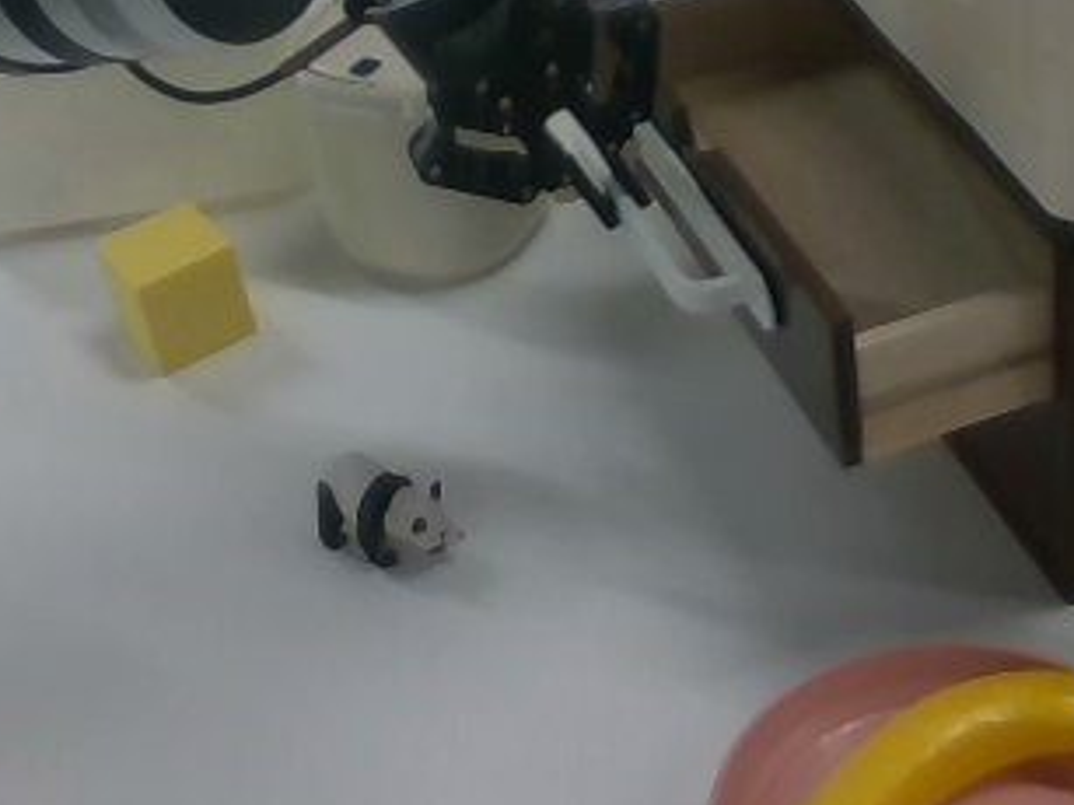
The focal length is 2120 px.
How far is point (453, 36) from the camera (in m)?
0.883
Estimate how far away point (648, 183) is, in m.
0.992
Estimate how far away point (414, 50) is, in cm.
89.5
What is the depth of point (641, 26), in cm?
93.6
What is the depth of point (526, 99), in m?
0.941
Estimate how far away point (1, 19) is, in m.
0.798
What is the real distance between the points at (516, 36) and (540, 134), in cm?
6.8
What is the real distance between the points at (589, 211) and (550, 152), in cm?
5.0
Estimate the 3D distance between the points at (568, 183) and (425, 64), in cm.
10.7
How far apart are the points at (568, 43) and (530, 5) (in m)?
0.045
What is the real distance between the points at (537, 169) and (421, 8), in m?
0.122
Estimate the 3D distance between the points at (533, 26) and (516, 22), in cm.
1.0
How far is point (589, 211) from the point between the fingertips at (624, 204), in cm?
2.2
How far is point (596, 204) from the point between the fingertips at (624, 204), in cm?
2.4
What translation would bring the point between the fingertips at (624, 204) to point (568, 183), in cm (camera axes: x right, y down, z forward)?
-2.7, -1.0, -3.3
